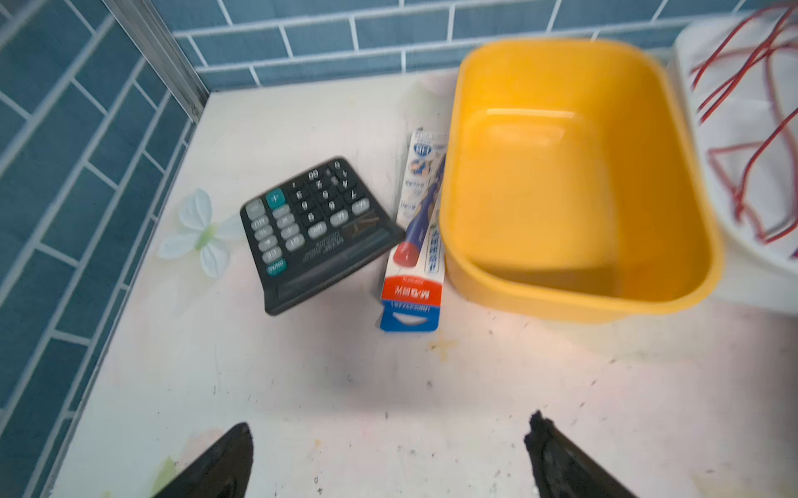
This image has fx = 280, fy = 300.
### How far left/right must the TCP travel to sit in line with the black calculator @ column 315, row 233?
Left: 6.1 cm.

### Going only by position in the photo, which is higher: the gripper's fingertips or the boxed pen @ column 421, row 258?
The boxed pen @ column 421, row 258.

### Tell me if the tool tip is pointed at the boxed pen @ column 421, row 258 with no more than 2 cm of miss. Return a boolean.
False

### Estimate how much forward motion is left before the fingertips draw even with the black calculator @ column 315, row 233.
17.1 cm.

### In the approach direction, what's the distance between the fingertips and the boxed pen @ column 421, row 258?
15.2 cm.

